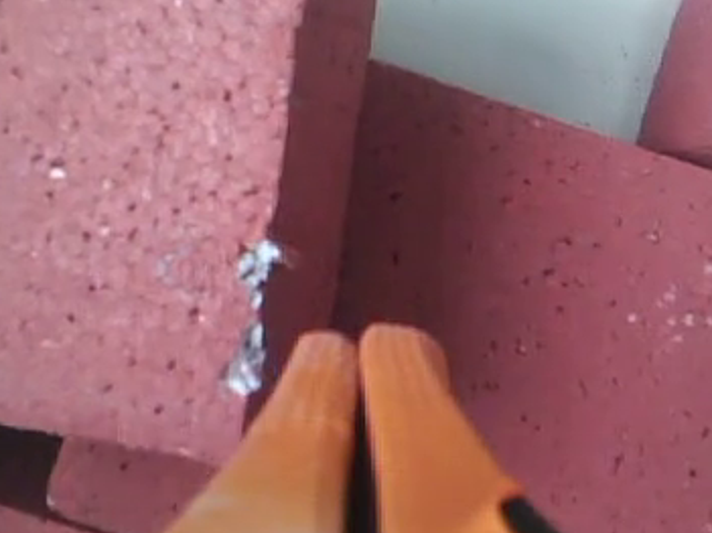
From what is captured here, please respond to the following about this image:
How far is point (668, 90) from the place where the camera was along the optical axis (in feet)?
0.845

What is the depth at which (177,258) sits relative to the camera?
0.561ft

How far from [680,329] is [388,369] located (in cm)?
14.1

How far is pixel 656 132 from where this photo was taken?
0.852 ft

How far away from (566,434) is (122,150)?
0.120 meters

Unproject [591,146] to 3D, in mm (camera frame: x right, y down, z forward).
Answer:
(53, -27, 225)

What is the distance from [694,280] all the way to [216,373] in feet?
0.382

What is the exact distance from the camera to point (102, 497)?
0.231 meters

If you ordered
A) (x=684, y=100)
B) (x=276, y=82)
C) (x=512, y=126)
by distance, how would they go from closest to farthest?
(x=276, y=82)
(x=512, y=126)
(x=684, y=100)

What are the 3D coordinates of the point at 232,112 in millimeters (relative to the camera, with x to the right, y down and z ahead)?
(-21, -26, 169)

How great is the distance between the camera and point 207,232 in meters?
0.170

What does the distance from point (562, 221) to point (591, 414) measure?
44 millimetres

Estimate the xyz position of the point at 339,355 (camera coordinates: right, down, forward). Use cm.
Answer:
(-0.2, 0.9, 11.0)

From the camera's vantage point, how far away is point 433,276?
0.227m

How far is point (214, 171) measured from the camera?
0.170 m

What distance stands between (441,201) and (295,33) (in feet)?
0.231

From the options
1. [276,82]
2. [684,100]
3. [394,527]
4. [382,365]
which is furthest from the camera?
[684,100]

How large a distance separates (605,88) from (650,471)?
10.2 cm

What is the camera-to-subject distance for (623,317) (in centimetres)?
22.9

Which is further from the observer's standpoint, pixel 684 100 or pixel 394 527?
pixel 684 100

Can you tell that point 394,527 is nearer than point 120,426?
Yes

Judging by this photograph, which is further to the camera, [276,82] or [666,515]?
[666,515]

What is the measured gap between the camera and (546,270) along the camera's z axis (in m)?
0.228
